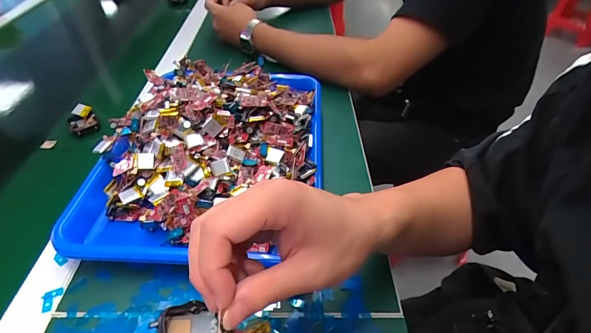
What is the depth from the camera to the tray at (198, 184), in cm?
40.9
